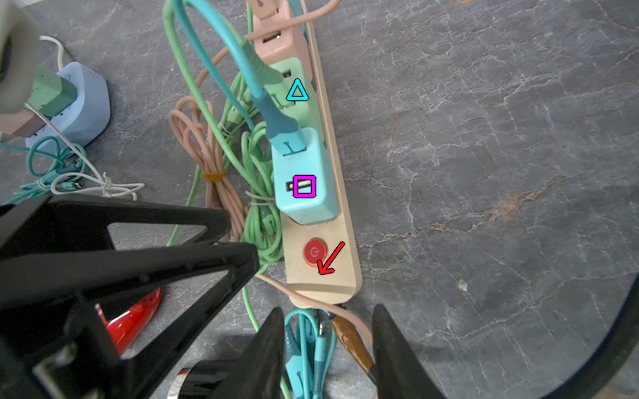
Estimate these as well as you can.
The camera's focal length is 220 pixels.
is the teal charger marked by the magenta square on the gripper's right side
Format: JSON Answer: {"result": false}
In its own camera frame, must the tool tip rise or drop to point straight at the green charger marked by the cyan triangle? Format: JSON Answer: {"result": "up"}
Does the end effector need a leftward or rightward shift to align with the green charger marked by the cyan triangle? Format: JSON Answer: {"result": "left"}
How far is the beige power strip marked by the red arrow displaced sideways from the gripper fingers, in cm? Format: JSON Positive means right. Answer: {"right_cm": -0.2}
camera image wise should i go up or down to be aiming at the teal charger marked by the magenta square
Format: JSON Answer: {"result": "up"}
